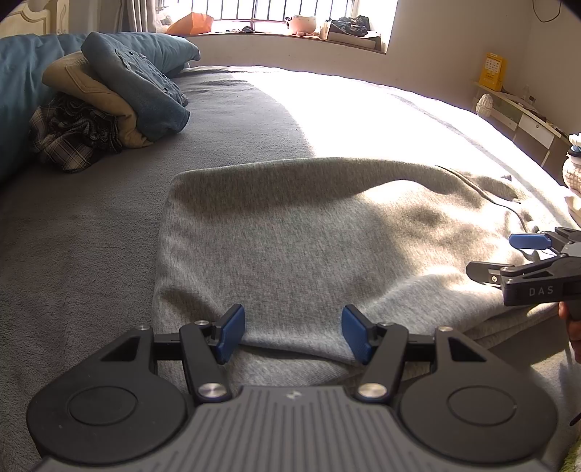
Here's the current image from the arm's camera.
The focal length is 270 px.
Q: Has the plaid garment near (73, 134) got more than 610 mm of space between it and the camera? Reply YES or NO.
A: NO
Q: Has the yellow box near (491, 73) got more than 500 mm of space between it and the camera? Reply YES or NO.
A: YES
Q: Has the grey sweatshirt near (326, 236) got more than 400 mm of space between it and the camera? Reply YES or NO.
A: NO
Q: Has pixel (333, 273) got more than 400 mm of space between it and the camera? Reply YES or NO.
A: NO
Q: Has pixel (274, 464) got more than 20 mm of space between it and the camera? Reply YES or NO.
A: YES
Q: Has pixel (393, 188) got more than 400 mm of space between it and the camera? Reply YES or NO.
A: NO
